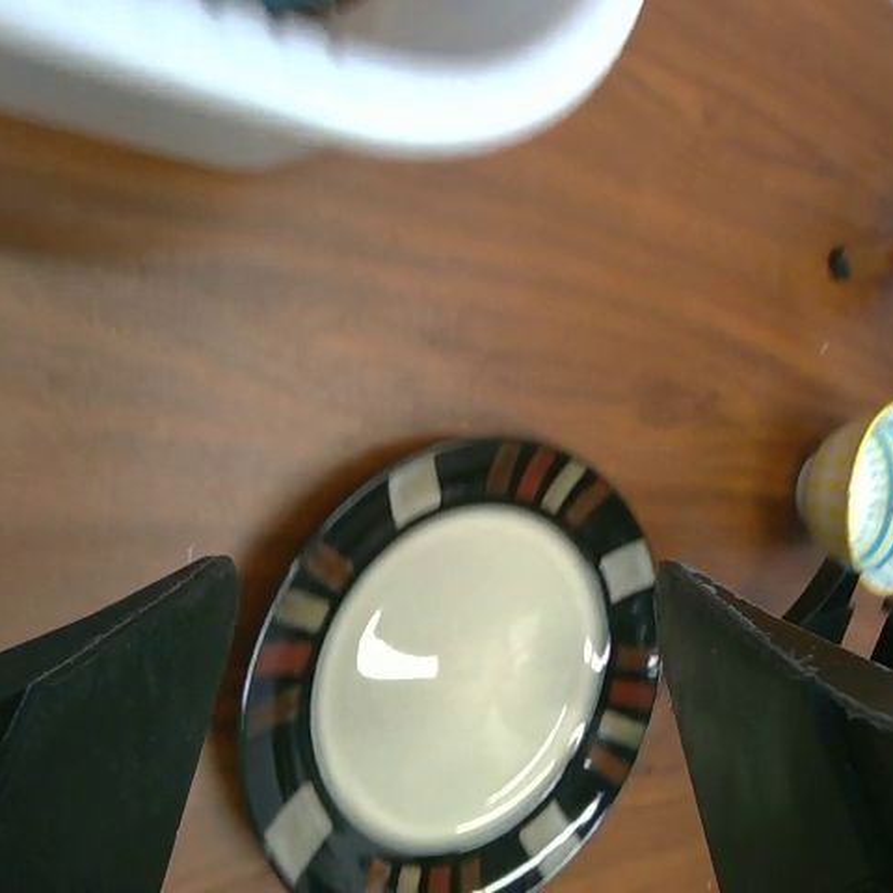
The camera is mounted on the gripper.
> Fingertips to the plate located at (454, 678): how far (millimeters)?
About 197 millimeters.
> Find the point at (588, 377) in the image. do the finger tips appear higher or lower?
Lower.
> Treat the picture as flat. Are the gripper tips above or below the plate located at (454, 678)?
Above.
